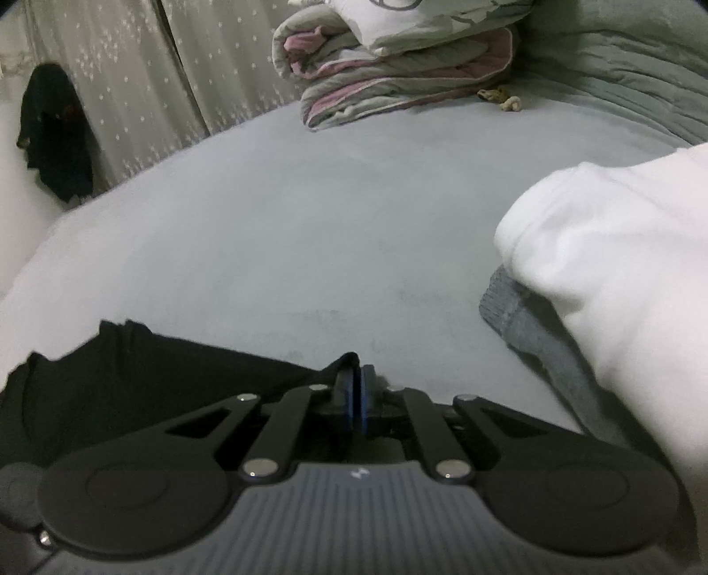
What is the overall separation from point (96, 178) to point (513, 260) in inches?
106.07

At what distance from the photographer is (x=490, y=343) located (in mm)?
156

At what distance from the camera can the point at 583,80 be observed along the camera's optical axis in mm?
356

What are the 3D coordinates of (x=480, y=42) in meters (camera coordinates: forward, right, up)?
(0.452, 0.234, 0.473)

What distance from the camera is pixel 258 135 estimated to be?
28.96 inches

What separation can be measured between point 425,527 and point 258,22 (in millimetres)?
2292

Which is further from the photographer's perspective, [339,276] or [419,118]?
[419,118]

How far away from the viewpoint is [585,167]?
0.119 m

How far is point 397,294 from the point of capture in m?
0.197

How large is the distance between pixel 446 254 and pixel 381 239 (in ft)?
0.178

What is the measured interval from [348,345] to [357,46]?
618 mm

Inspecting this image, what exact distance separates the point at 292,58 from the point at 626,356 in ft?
2.345

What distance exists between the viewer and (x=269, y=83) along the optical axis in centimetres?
172.4

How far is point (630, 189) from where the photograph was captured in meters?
0.096

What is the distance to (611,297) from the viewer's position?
2.97 inches

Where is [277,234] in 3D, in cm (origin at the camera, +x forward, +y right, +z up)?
(29.6, -7.3, 5.5)

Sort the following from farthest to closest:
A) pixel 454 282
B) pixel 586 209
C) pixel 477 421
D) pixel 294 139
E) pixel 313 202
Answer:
pixel 294 139 → pixel 313 202 → pixel 454 282 → pixel 586 209 → pixel 477 421

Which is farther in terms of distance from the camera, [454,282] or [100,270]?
[100,270]

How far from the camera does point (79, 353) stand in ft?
0.794

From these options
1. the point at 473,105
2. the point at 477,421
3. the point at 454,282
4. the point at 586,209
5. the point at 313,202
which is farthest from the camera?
the point at 473,105

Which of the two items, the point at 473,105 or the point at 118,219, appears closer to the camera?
the point at 473,105

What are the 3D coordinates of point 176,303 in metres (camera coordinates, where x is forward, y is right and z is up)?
(0.261, -0.160, -0.010)

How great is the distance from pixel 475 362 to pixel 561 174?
0.326ft
